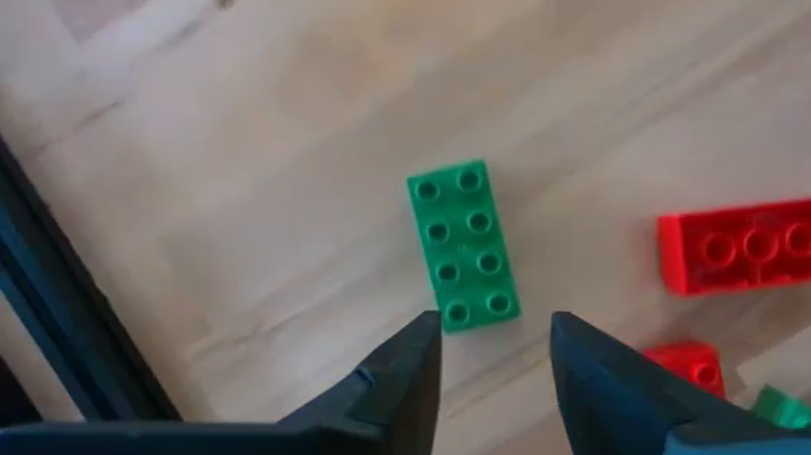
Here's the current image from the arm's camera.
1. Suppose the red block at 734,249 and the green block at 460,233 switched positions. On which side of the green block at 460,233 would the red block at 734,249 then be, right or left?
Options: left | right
left
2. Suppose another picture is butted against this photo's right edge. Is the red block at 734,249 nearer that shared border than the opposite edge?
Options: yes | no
yes
